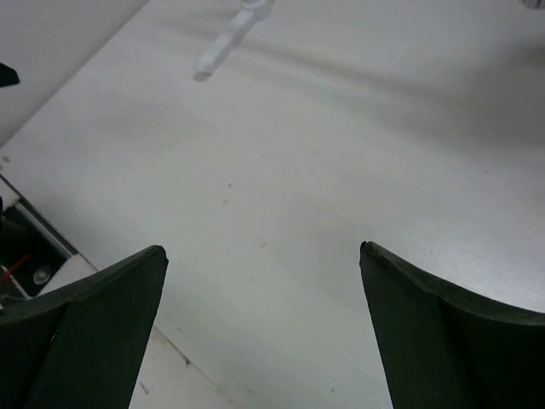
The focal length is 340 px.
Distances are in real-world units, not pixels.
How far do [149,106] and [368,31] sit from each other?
401mm

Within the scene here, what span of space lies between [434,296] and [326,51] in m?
0.541

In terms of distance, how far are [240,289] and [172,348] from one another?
107 millimetres

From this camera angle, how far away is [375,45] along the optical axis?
0.525 m

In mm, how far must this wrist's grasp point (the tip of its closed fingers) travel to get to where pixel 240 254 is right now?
286

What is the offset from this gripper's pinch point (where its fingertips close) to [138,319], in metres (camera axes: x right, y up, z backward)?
(-0.043, -0.020, 0.031)

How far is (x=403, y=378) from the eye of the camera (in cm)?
10.1

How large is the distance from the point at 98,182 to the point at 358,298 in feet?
1.497

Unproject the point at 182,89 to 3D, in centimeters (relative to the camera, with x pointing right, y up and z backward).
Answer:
(-16.6, 21.3, -60.7)

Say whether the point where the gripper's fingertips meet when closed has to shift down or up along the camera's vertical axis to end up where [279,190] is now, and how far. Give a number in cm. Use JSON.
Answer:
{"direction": "up", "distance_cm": 4.1}

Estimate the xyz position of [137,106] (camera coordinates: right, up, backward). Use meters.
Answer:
(-0.254, 0.186, -0.621)

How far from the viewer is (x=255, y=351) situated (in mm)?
372

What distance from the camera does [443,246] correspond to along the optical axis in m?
0.365

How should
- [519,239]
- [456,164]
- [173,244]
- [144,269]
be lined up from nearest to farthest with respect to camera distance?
[144,269] → [519,239] → [456,164] → [173,244]

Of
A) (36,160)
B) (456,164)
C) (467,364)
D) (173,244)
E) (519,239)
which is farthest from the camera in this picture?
(36,160)

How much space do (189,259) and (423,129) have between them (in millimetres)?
351

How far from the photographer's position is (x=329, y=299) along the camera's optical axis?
0.375m

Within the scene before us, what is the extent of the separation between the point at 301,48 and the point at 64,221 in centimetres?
48.8

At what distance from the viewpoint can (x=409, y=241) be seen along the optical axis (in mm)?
377

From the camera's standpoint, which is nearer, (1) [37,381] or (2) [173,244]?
(1) [37,381]

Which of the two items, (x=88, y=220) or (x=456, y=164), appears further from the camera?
(x=88, y=220)

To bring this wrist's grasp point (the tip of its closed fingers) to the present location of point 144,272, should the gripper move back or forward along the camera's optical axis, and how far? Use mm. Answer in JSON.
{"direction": "back", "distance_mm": 25}

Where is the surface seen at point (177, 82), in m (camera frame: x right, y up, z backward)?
(-0.179, 0.231, -0.620)

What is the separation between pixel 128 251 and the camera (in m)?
0.482

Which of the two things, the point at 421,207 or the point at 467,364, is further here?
the point at 421,207

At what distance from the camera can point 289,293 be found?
1.279ft

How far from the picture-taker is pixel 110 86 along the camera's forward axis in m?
0.677
